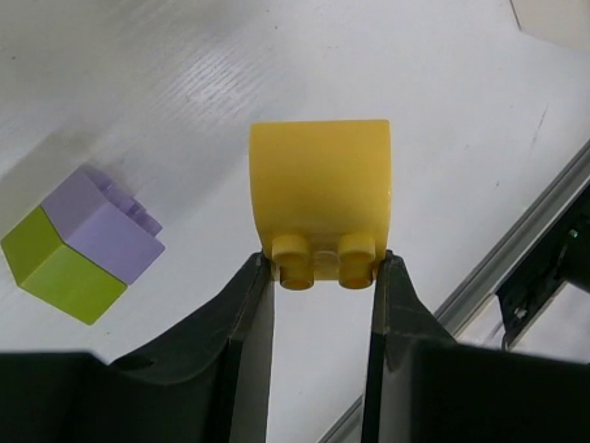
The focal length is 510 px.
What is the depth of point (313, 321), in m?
0.31
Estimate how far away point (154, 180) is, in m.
0.21
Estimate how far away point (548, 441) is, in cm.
3.1
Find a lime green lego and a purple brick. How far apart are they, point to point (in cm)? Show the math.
Lime green lego: pixel (48, 269), depth ~ 16.3 cm
Purple brick: pixel (95, 216), depth ~ 16.6 cm
Difference across the image ~ 2.2 cm
Depth difference = 16.6 - 16.3 = 0.3 cm
Total distance = sqrt(difference across the image**2 + depth difference**2) = sqrt(2.2**2 + 0.3**2) = 2.2 cm
